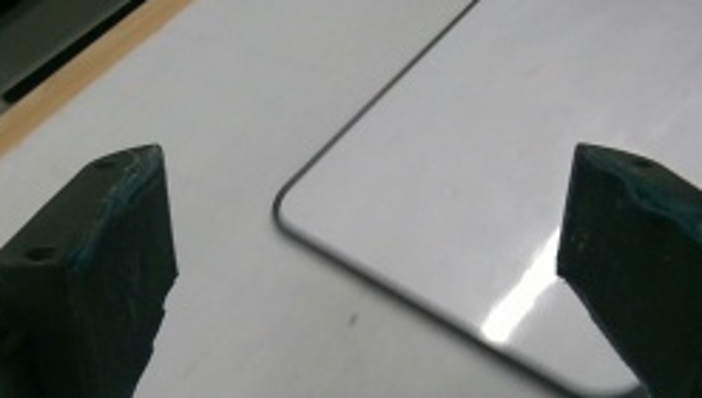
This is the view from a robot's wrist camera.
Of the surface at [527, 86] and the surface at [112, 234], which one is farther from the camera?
The surface at [527, 86], it's more distant.
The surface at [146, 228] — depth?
Roughly 3.8 inches.
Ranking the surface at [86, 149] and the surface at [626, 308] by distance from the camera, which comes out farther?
It would be the surface at [86, 149].
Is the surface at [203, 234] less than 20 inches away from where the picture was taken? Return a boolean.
True
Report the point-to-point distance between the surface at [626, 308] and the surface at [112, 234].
About 3.0 inches, straight-line.
